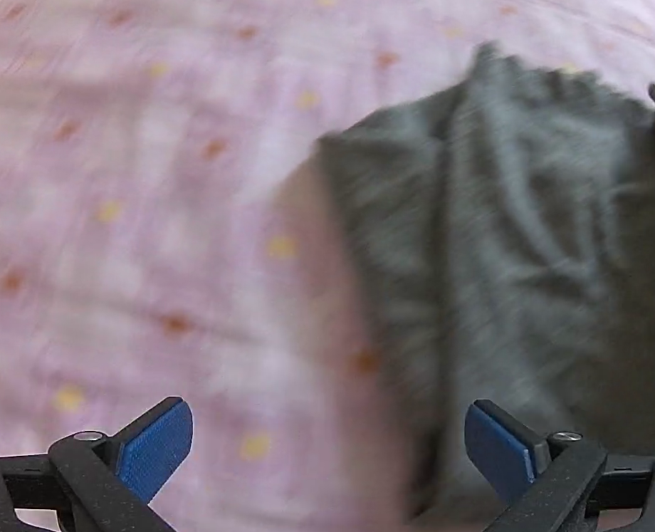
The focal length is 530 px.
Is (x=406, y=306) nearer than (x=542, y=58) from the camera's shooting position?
Yes

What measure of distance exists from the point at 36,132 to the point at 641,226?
1.040 feet

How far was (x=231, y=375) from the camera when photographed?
20.6 cm

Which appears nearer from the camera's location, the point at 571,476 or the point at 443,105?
the point at 571,476

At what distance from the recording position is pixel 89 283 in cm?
21.3

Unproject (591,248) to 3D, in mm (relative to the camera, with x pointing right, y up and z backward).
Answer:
(127, 9, -234)

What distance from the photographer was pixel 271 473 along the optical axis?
7.57 inches

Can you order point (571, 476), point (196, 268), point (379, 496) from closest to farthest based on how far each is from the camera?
point (571, 476) < point (379, 496) < point (196, 268)

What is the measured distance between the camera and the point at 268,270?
0.738 ft

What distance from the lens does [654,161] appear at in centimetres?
26.9

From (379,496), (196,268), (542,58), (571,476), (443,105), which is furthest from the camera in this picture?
(542,58)

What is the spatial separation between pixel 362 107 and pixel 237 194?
0.268ft

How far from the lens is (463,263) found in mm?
219

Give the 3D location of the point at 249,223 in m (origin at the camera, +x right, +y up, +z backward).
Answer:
(-0.034, 0.019, -0.232)

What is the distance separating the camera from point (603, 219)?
242 millimetres

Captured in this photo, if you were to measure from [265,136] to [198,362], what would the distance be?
11.3cm

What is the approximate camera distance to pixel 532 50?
12.01 inches

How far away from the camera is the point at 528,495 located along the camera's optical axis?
0.075m

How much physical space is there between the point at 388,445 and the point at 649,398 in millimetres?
127

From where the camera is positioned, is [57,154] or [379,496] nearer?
[379,496]

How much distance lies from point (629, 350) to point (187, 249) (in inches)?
8.06

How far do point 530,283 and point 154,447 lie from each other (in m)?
0.172

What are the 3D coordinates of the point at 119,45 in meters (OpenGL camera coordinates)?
(-0.116, 0.125, -0.266)
